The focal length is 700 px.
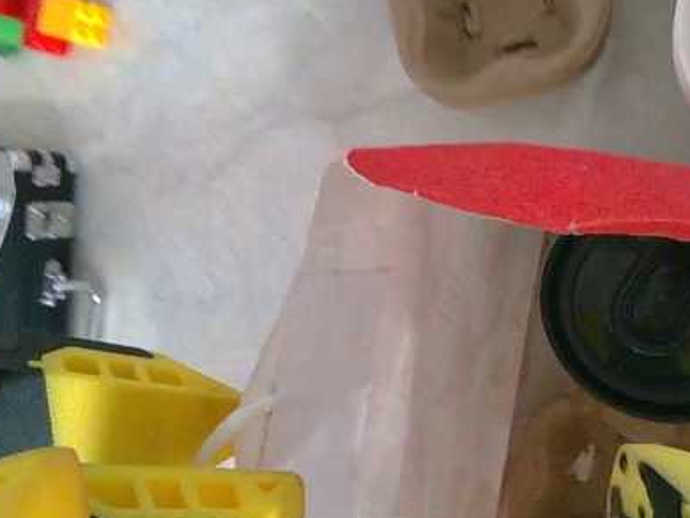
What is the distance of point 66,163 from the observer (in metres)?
0.544

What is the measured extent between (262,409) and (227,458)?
3.2cm

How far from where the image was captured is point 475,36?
384mm

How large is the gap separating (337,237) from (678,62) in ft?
0.437

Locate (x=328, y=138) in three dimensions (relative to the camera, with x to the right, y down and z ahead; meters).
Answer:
(-0.011, -0.079, 0.453)

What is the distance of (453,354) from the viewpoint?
288 millimetres

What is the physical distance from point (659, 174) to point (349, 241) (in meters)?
0.080

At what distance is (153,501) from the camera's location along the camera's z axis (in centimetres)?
14.9

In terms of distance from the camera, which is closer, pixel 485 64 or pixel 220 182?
pixel 485 64

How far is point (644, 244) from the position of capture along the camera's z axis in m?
0.253

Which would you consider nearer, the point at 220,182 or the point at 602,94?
the point at 602,94

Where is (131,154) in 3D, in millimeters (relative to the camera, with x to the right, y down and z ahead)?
(-166, -82, 535)

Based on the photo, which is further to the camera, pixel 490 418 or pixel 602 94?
pixel 602 94

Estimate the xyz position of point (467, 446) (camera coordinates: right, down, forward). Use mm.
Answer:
(56, 86, 325)

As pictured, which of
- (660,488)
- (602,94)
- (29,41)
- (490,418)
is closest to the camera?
(660,488)

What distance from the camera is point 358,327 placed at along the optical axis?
0.685 feet

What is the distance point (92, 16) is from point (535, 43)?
1.118 ft

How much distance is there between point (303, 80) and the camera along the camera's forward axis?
45.9 cm

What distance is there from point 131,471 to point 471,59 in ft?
0.998

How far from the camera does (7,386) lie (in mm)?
174

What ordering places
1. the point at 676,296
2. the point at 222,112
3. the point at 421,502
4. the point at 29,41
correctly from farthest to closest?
the point at 29,41 > the point at 222,112 > the point at 421,502 > the point at 676,296

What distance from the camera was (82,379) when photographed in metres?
0.183

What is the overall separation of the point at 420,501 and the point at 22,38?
50.4 cm
